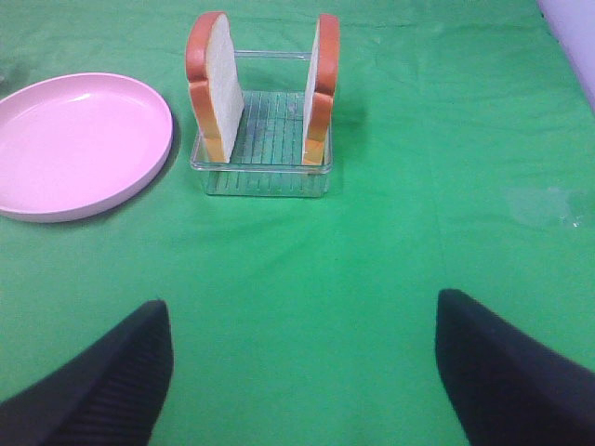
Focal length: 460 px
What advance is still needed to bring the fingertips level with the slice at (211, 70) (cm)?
~32.9 cm.
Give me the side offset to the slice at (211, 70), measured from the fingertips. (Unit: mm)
Left by 69 mm.
